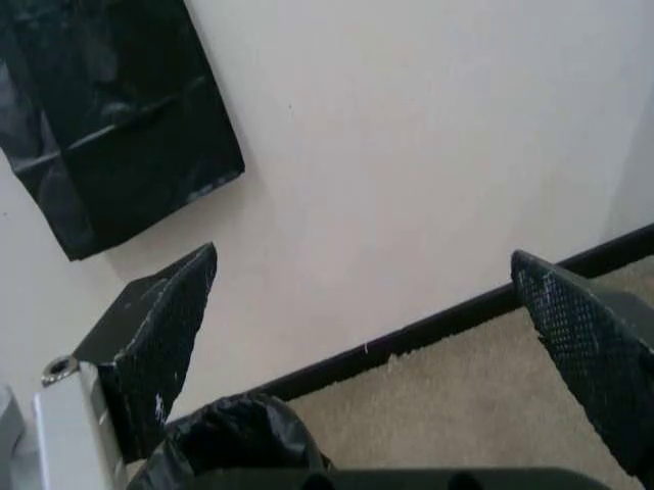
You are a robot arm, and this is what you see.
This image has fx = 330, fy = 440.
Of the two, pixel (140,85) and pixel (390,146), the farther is pixel (390,146).
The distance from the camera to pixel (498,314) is 66.7 centimetres.
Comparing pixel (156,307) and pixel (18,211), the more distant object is pixel (18,211).
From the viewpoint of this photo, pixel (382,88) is 49.5 centimetres away.
